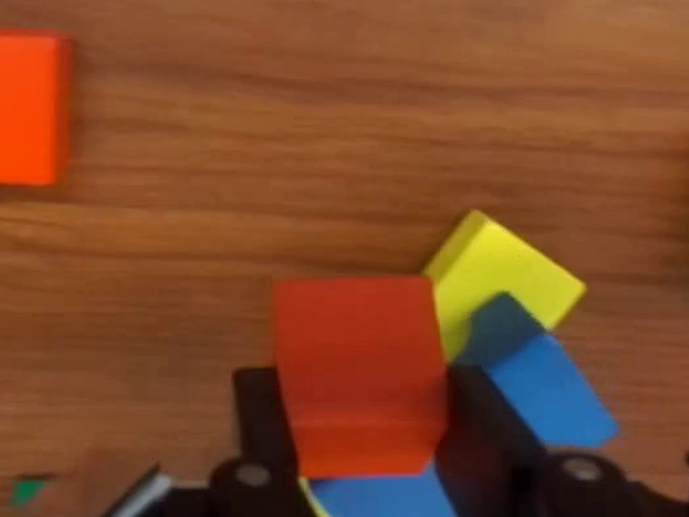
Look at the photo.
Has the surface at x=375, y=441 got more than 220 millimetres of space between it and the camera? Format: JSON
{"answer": false}

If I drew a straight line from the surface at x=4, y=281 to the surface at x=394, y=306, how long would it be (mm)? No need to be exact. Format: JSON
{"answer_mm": 108}

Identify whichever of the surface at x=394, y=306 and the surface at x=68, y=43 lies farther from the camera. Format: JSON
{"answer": "surface at x=68, y=43"}

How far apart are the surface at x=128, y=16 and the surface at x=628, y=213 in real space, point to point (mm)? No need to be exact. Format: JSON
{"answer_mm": 128}

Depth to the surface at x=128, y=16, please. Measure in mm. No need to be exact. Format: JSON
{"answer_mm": 218}

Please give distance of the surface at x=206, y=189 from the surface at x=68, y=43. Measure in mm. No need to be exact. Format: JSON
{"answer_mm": 47}

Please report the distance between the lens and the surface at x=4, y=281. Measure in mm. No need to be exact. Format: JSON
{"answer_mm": 231}

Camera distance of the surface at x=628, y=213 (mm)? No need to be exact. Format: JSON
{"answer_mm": 244}

